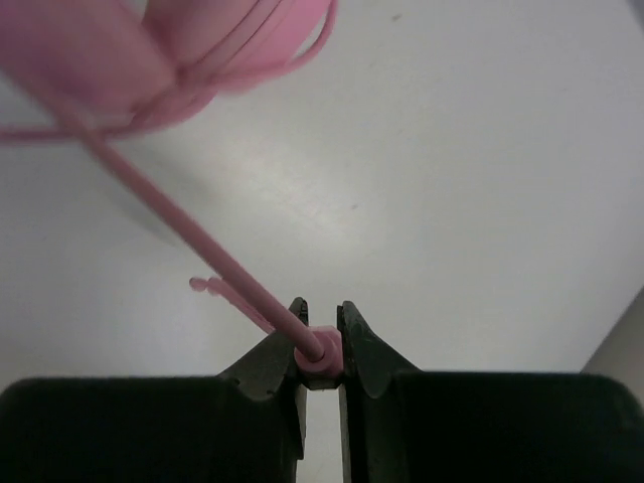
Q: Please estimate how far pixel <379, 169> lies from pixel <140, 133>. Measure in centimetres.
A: My estimate is 20.8 cm.
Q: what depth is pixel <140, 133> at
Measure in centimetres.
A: It's roughly 30.4 cm from the lens.
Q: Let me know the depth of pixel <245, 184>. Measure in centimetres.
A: 34.1 cm, roughly.
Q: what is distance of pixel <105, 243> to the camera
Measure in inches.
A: Maybe 12.5 in.
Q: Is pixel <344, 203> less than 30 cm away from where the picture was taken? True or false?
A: false
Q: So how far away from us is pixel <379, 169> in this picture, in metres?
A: Maybe 0.377 m.
